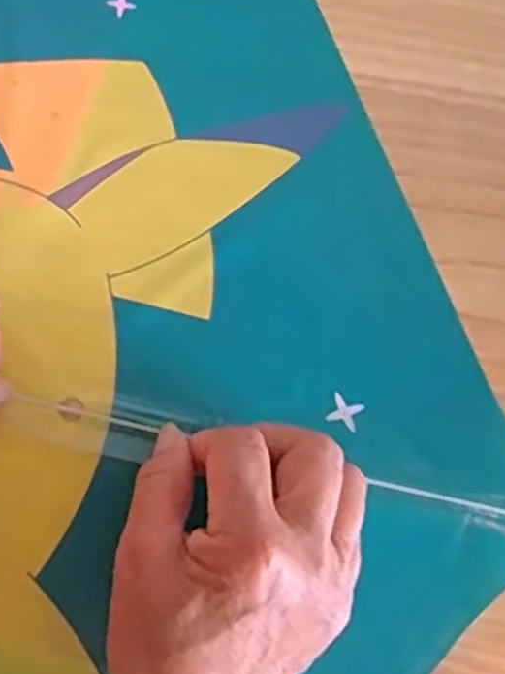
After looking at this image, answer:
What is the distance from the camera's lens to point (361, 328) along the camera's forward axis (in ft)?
1.15

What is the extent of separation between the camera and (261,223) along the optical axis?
1.139 feet

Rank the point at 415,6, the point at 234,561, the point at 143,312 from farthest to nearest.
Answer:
the point at 415,6, the point at 143,312, the point at 234,561

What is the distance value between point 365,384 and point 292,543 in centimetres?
10.3

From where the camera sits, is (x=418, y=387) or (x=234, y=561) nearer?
(x=234, y=561)

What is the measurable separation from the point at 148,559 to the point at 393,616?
0.12 metres

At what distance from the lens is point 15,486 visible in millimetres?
310

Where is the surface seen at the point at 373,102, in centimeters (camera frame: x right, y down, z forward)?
(5.7, -11.4, 36.6)

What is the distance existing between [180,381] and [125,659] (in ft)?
0.37

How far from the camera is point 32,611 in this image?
30.6 cm

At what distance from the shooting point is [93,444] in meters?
0.32

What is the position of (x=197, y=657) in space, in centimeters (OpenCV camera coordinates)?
(-2.0, 10.3, 25.6)

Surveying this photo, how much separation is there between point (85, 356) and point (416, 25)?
23.1 centimetres

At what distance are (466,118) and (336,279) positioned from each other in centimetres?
10.4

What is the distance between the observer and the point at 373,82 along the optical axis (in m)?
0.37

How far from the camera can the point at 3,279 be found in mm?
316

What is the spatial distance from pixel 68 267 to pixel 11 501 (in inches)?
4.06

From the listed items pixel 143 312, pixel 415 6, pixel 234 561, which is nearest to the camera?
pixel 234 561

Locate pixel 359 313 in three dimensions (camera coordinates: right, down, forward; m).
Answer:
(0.046, -0.012, 0.352)

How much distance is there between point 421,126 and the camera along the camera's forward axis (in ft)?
1.21

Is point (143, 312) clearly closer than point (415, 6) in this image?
Yes

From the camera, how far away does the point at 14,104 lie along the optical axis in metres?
0.33
